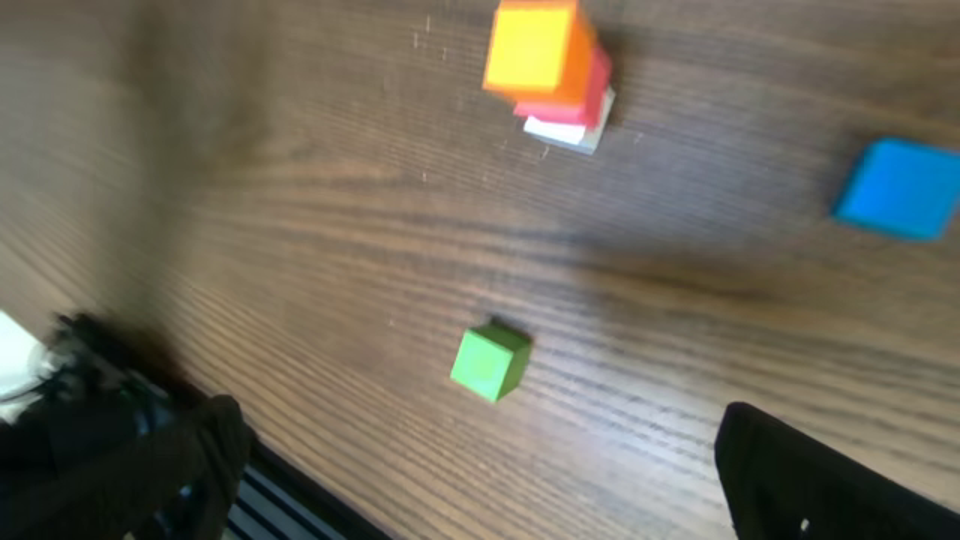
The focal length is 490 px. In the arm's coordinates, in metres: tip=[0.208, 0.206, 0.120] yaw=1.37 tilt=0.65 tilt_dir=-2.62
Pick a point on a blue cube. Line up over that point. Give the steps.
Blue cube: at (897, 189)
Going straight down, the gripper lands at: (617, 339)
Gap right in the picture ~ 0.091 m
Gap up in the picture ~ 0.060 m
Picture right, in the arm's axes = (cos(yaw), sin(yaw)) = (cos(1.37), sin(1.37)) = (0.199, 0.980)
Picture up, in the arm's axes = (-sin(yaw), cos(yaw)) = (-0.980, 0.199)
Move = gap right * picture right + gap up * picture up = 0.091 * (0.199, 0.980) + 0.060 * (-0.980, 0.199) = (-0.041, 0.101) m
Target = tip + move = (0.208, 0.206) + (-0.041, 0.101) = (0.167, 0.307) m
Length of the move = sqrt((-0.041)**2 + 0.101**2) = 0.109 m
Already lined up (within 0.02 m)? 0.109 >= 0.02, so no
